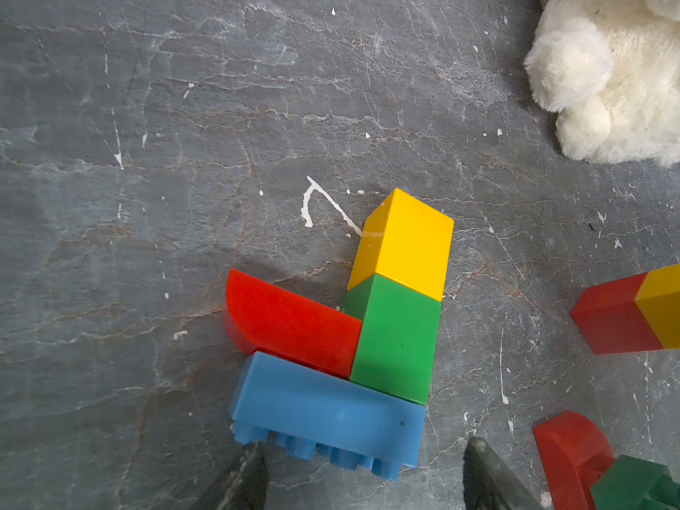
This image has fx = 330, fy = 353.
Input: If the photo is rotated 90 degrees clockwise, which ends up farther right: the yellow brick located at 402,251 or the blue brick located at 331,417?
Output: the yellow brick
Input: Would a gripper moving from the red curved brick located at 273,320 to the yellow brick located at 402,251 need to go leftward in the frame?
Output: no
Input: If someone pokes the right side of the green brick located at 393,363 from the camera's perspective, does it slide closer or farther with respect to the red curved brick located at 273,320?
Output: closer
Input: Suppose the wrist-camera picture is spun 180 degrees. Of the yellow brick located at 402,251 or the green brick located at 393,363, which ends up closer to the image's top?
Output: the green brick
